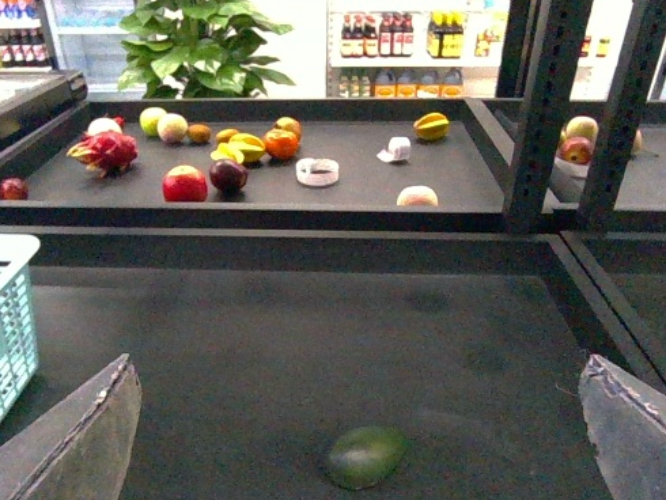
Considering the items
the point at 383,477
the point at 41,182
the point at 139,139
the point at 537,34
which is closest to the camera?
the point at 383,477

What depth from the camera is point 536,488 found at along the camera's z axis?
1.883ft

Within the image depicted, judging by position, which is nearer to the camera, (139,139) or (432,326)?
(432,326)

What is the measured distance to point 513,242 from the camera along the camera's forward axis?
2.919 feet

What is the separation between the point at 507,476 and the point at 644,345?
25.5cm

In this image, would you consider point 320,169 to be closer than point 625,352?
No

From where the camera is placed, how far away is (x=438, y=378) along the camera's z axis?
71.2 cm

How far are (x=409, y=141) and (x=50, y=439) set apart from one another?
132.9 centimetres

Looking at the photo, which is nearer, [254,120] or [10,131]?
[10,131]

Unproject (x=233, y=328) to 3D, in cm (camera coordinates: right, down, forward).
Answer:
(-14.8, 11.5, 79.2)

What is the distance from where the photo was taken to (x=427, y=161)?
1339mm

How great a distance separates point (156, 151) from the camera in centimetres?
139.4

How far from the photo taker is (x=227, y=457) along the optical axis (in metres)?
0.598

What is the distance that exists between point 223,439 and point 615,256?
693 millimetres

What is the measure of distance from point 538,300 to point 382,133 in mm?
795

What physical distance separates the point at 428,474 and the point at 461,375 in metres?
0.165

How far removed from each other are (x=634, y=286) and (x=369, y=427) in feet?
1.815

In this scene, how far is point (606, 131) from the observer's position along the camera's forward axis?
0.864m

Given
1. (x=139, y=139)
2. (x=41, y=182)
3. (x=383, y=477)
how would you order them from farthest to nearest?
(x=139, y=139) > (x=41, y=182) > (x=383, y=477)

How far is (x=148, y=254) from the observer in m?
0.911

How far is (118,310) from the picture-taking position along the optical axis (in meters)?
0.822

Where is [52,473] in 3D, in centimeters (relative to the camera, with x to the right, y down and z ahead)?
(-3.7, 3.0, 6.9)

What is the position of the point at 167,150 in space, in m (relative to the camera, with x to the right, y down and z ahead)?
(-0.436, -0.264, 1.403)
